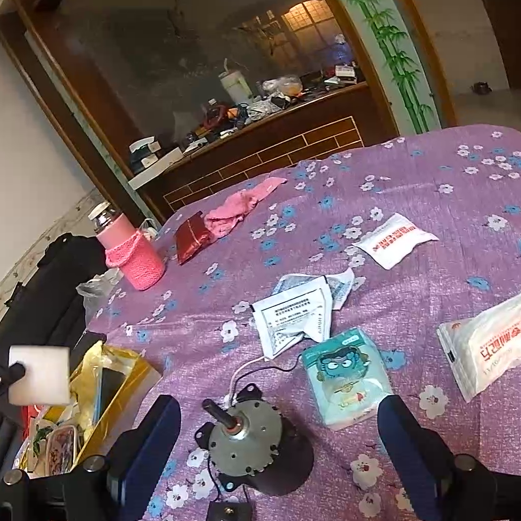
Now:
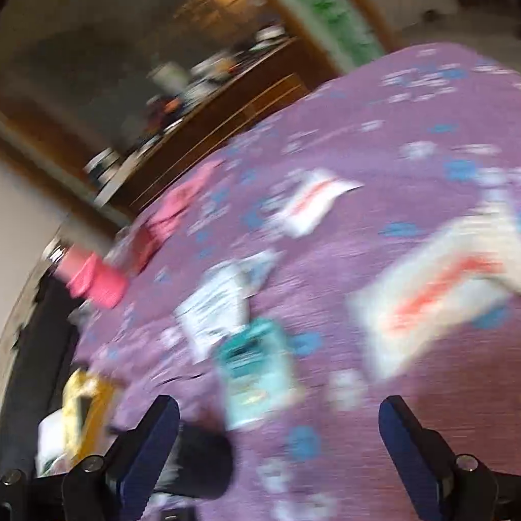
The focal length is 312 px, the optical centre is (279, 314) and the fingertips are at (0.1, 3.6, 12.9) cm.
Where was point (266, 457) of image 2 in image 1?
[354, 454]
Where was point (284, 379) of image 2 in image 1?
[379, 386]
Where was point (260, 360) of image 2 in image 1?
[356, 366]
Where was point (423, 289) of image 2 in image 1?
[504, 329]
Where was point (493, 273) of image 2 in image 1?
out of view
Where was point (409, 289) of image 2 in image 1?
[494, 328]
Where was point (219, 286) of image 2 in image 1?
[304, 294]
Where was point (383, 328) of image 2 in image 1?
[471, 356]
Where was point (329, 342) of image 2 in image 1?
[416, 361]
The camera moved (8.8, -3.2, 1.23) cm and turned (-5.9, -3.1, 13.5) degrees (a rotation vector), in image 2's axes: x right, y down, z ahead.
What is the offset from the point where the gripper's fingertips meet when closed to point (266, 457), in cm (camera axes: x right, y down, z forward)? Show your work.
In image 1: (354, 454)
Lens distortion: too large to triangulate
Depth by eye ≈ 18.9 cm
Right of the camera ≈ -0.9 cm
Down from the camera ≈ 9.4 cm
Offset = (right, down, depth) − fingertips = (-0.9, 9.4, 18.9) − (0.1, 3.6, 12.9) = (-1.0, 5.8, 6.0) cm
Between the fingers? no
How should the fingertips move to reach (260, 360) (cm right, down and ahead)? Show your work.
In image 1: (356, 366)
Lens distortion: small
With the camera's turn undone = (356, 366) rotated by (5.9, 3.1, -13.5) degrees = (380, 313)
Shift in x = 380 − 260 = 120 px
Pixels from centre = 380 − 279 = 101 px
Depth = (focal length × move right − pixels from centre × move ahead) / shift = (312 × 8.8 − 101 × 1.23) / 120 = (2745.6 − 124.23) / 120 = 2621.37 / 120 = 21.8 cm
Right of the camera = (x − centre x) × depth / focal length = (260 − 279) × 21.8 / 312 = -1.3 cm
Down from the camera = (y − centre y) × depth / focal length = (360 − 314) × 21.8 / 312 = 3.2 cm
Offset = (right, down, depth) − fingertips = (-1.3, 3.2, 21.8) − (0.1, 3.6, 12.9) = (-1.4, -0.4, 8.9) cm
Between the fingers? no
